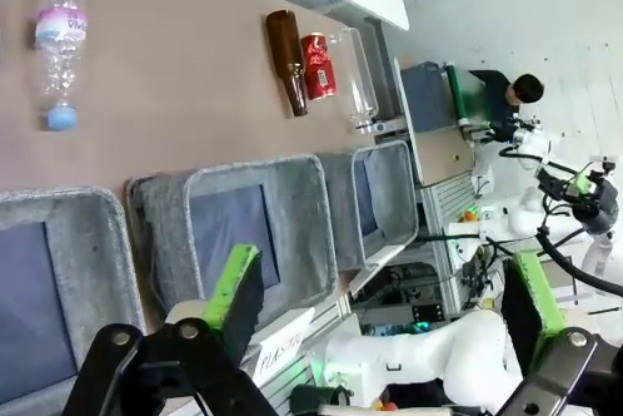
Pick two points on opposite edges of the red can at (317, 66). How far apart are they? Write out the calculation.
Real size ≈ 12.8 cm
Opposite edges: (311, 34), (323, 96)
Size in pixels = √((323 - 311)² + (96 - 34)²) = 63 px
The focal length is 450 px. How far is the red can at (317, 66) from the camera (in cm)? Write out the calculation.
Depth = focal length · real size / size in pixels = 450 · 12.8 / 63 = 91.4 cm
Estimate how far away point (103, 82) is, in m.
0.482
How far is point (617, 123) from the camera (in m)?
3.130
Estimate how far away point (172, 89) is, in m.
0.585
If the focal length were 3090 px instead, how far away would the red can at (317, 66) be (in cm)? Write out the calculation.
Depth = focal length · real size / size in pixels = 3090 · 12.8 / 63 = 627.8 cm
